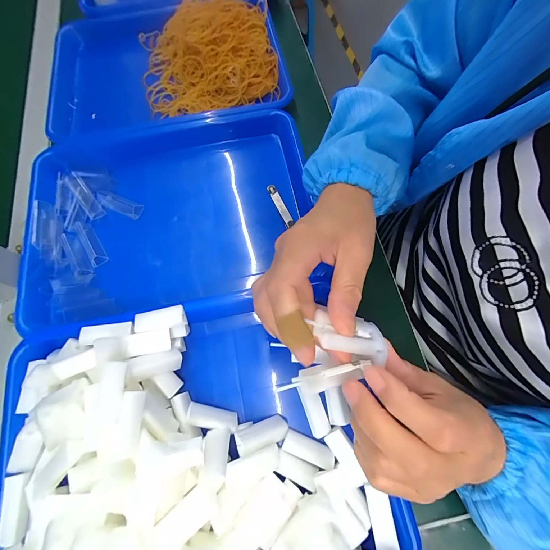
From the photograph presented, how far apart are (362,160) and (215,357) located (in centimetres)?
23.0

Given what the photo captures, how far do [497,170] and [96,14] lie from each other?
601 mm

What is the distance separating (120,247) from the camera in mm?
329

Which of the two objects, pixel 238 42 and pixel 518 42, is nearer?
pixel 518 42

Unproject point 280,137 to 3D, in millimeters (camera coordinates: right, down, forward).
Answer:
(7, -187, 379)

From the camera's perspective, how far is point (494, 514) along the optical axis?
20.5 centimetres

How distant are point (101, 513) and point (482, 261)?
1.031 ft

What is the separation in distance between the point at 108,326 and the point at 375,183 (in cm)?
27.2

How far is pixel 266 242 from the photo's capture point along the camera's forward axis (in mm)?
326

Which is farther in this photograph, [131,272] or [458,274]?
[131,272]

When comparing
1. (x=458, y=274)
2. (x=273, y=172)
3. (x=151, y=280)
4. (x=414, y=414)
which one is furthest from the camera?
(x=273, y=172)

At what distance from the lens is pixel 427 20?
24.4 centimetres

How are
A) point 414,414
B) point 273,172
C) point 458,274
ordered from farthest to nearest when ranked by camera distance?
point 273,172 → point 458,274 → point 414,414

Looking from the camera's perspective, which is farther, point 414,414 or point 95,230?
point 95,230

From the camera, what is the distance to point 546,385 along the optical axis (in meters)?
0.19

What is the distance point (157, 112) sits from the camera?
1.305ft

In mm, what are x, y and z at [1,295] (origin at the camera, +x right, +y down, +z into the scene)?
(-303, 22, 309)

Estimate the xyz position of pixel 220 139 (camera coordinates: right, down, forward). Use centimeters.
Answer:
(-7.3, -18.3, 37.4)

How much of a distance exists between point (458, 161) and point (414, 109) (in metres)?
0.08

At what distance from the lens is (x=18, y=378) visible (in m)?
0.26

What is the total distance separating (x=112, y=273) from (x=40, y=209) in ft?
0.39

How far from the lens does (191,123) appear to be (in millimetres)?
360

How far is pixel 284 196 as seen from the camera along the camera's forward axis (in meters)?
0.35
